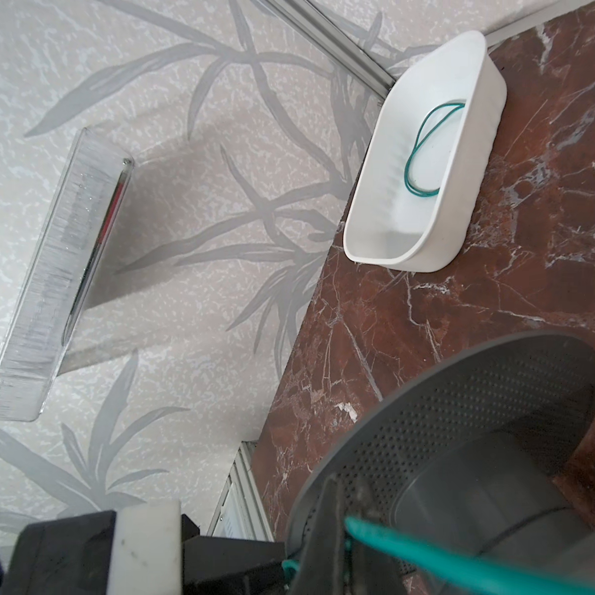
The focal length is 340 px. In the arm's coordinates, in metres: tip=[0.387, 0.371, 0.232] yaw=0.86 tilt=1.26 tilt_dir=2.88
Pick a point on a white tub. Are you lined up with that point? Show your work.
White tub: pixel (403, 232)
Going straight down, the gripper lands at: (516, 499)
Error right in the image ≈ -0.133 m
Error up in the image ≈ 0.304 m
Image right, in the arm's axes = (cos(yaw), sin(yaw)) = (cos(0.86), sin(0.86)) = (0.652, 0.758)
Image up, in the arm's axes = (-sin(yaw), cos(yaw)) = (-0.758, 0.652)
Move = error right × image right + error up × image up = -0.133 × (0.652, 0.758) + 0.304 × (-0.758, 0.652) = (-0.317, 0.097) m
Target = tip + move = (0.387, 0.371) + (-0.317, 0.097) = (0.070, 0.468) m
Length of the move = √((-0.317)² + 0.097²) = 0.332 m
Lined up (within 0.02 m)? 0.332 ≥ 0.02, so no
